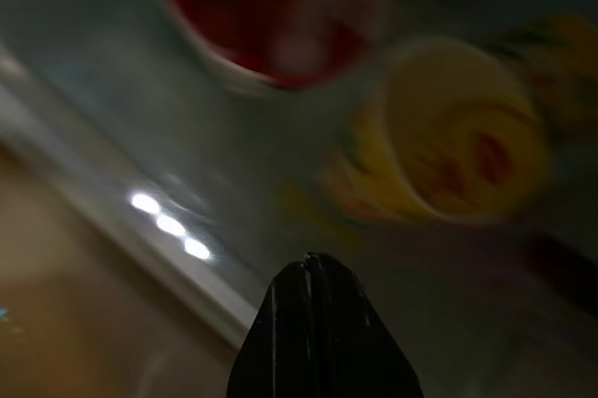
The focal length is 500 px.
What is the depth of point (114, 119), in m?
0.278
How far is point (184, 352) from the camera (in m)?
0.558
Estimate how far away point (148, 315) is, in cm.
56.1
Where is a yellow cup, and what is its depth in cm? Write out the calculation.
Position in the image: (390, 140)
Endpoints: (405, 219), (501, 64)
Span in pixels = √((501 − 405)² + (219 − 64)²) = 182 px
Actual span ≈ 8.2 cm
Depth = focal length × actual span ÷ span in pixels = 500 × 8.2 ÷ 182 = 22.5 cm
